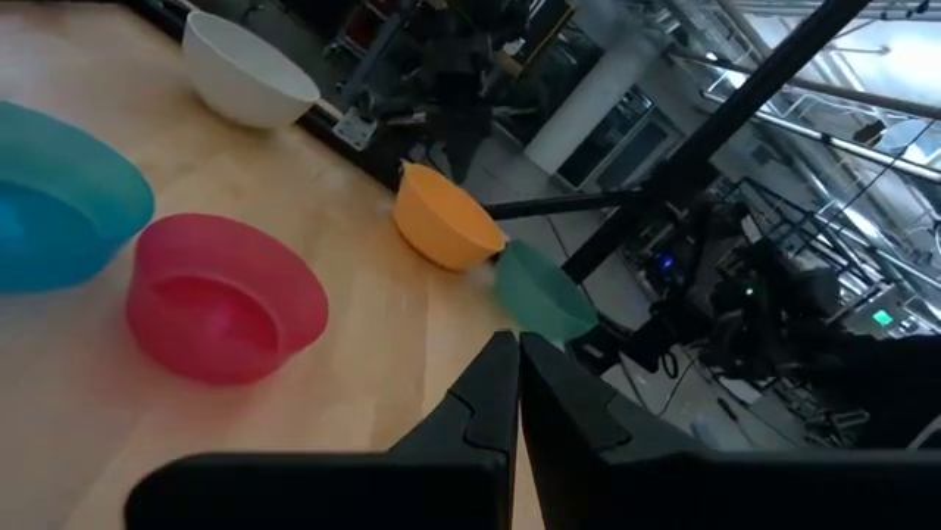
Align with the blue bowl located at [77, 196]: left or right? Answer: left
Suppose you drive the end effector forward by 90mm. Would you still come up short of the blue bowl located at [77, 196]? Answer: Yes.
